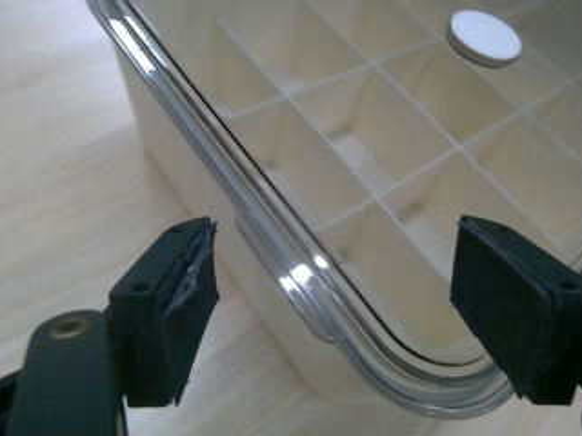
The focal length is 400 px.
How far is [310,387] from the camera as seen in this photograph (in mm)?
167

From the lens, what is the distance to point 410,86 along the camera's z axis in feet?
0.806

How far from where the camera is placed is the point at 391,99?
0.206m

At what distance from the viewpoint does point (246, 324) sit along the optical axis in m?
0.175

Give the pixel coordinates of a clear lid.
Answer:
[421, 164]

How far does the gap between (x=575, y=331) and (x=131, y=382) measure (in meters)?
0.077

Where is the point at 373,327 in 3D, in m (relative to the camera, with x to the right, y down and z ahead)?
(0.020, 0.027, 0.095)

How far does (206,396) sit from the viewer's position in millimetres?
158

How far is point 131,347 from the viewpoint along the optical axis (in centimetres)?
6.8

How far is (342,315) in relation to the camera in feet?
0.315

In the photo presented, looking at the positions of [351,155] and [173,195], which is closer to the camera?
[173,195]

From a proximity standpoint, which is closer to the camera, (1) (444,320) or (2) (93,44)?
(1) (444,320)

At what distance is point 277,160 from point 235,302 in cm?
7.7

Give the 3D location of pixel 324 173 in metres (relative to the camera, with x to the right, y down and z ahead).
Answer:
(0.016, -0.020, 0.182)

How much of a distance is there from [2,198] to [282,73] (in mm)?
169

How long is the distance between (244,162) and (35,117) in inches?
6.21

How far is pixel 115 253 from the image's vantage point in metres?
0.180

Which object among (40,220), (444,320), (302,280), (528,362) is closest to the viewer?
(528,362)
